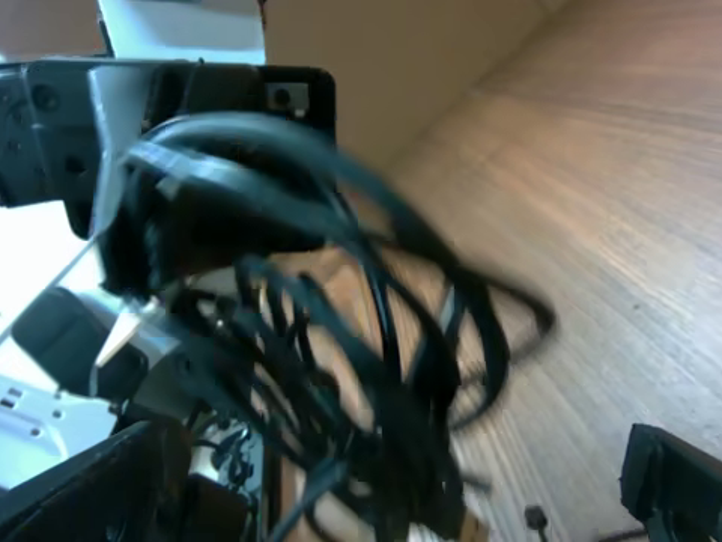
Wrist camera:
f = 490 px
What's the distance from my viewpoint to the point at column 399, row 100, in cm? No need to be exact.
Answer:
79 cm
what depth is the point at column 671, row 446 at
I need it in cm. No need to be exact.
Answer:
8 cm
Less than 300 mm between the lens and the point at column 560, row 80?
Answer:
no
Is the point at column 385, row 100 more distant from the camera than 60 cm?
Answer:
yes
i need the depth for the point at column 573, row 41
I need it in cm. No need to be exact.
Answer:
64 cm
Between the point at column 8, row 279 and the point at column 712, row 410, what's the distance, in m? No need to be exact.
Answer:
2.94 m
